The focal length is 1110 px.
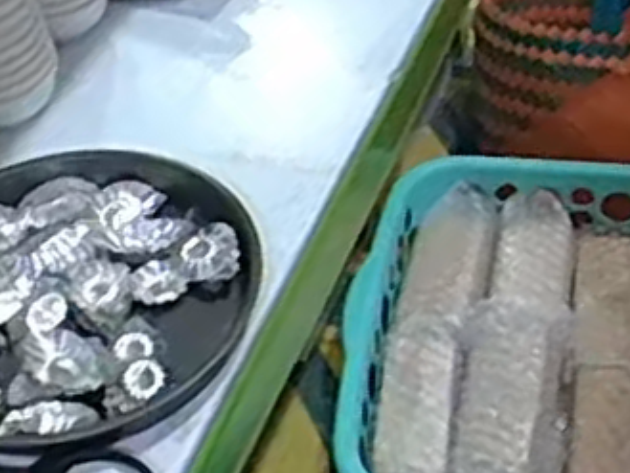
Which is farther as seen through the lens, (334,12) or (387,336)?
(334,12)

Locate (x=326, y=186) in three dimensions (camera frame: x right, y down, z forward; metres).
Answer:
(0.008, -0.034, 0.763)

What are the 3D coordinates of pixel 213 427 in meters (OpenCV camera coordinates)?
(-0.053, 0.103, 0.616)

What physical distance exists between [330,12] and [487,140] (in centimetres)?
17.5

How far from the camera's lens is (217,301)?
2.222ft

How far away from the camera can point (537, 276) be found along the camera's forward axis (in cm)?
81.4

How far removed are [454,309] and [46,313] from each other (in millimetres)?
281

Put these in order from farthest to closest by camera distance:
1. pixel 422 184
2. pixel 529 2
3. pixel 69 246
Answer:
1. pixel 529 2
2. pixel 422 184
3. pixel 69 246

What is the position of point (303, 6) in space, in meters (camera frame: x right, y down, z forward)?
(-0.009, -0.191, 0.930)

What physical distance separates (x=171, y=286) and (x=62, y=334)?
0.229 feet

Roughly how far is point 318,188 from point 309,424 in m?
0.164

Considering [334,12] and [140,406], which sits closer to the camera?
[140,406]

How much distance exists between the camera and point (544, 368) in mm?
736

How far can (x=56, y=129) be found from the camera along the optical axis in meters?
0.818

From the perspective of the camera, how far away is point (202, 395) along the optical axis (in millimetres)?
629

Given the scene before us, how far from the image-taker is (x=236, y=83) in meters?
0.876

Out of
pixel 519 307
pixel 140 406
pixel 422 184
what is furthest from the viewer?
pixel 422 184

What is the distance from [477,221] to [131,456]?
0.350m

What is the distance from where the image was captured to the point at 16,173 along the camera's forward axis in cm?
73.2

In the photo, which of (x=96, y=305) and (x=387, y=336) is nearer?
(x=96, y=305)

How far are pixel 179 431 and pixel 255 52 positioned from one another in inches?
14.80

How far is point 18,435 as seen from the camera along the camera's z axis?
2.010 feet

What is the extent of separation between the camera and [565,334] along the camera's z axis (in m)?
0.761
